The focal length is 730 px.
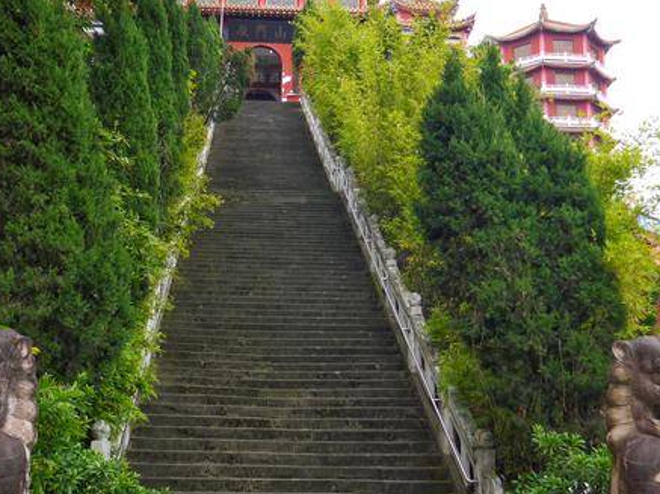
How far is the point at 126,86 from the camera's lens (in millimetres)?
8685

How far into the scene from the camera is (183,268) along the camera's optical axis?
11492mm

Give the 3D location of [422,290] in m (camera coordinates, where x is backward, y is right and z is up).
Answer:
(-10.10, 1.27, -0.61)

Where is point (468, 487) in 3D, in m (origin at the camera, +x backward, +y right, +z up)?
(-6.49, 1.23, -2.13)

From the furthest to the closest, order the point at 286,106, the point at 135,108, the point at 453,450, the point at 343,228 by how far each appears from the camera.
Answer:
1. the point at 286,106
2. the point at 343,228
3. the point at 135,108
4. the point at 453,450

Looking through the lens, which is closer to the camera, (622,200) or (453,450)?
(453,450)

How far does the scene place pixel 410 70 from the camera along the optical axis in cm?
1315

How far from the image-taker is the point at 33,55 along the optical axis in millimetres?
6258

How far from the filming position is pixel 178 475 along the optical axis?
6.89 m

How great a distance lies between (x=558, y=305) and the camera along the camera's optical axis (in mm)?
6457

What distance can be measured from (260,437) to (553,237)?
11.6 feet

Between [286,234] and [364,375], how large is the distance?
16.3ft

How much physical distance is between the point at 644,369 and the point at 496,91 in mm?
5688

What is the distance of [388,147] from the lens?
41.2 ft

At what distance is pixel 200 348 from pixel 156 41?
487 centimetres

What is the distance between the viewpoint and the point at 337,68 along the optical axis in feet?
68.0

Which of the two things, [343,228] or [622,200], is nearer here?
[622,200]

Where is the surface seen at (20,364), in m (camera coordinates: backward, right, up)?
(-3.81, -1.65, -0.63)

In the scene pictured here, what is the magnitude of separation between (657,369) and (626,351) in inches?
8.4

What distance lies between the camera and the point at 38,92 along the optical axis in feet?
20.3

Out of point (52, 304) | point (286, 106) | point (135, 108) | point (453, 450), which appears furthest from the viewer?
point (286, 106)

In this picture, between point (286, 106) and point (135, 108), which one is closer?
point (135, 108)

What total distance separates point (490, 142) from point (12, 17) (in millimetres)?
4975
